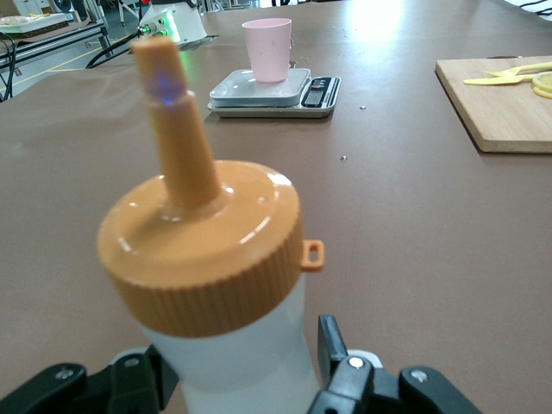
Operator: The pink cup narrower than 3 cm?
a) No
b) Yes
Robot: a
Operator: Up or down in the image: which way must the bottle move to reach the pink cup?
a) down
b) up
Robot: b
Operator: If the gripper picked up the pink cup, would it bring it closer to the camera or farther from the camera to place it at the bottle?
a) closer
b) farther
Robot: a
